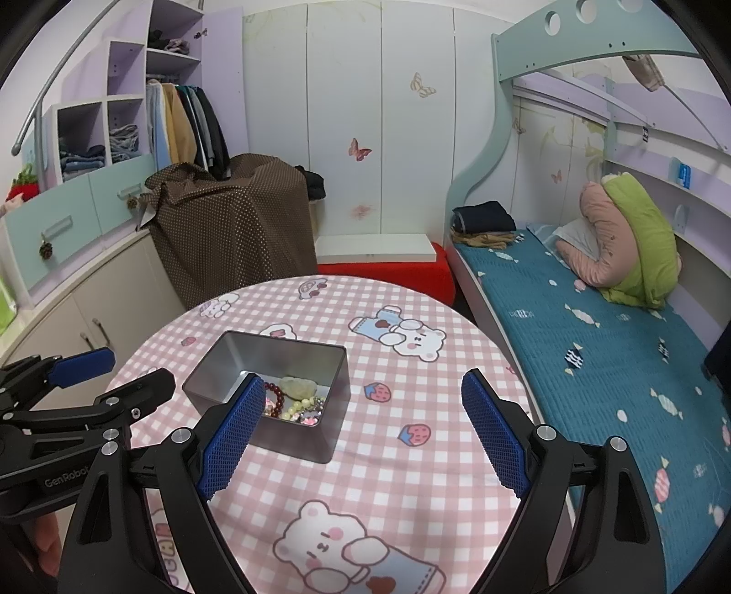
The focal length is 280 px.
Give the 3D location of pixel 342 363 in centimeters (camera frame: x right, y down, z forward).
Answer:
(-1.6, 5.4, 25.4)

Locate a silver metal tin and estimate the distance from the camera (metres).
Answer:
(336,411), 0.240 metres

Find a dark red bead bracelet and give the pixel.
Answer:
(273,394)

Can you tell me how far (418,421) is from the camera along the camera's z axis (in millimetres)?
268

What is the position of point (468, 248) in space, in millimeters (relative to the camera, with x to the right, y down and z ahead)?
(545, -280, 1333)

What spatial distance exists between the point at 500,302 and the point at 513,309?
0.194 feet

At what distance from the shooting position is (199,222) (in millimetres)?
840

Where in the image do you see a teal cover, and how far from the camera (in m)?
(593,346), 0.696 m

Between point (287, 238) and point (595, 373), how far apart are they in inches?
46.98

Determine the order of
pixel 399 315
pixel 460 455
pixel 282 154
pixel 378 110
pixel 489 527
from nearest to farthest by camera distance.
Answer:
1. pixel 489 527
2. pixel 460 455
3. pixel 399 315
4. pixel 378 110
5. pixel 282 154

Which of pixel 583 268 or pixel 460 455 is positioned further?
pixel 583 268

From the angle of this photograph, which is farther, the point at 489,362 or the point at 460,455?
the point at 489,362

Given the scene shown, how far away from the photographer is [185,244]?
0.889m

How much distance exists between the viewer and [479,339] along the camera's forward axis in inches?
14.39

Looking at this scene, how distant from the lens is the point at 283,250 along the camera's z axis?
3.398 ft

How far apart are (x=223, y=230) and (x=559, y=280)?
1.375 metres

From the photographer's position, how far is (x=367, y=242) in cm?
153.7

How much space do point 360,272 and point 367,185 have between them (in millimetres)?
517

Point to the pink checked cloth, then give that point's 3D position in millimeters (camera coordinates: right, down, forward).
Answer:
[411, 439], at (50, 132, 251)

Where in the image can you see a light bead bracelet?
(302, 405)

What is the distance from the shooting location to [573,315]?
83.8 centimetres

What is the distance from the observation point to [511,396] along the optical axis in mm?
280
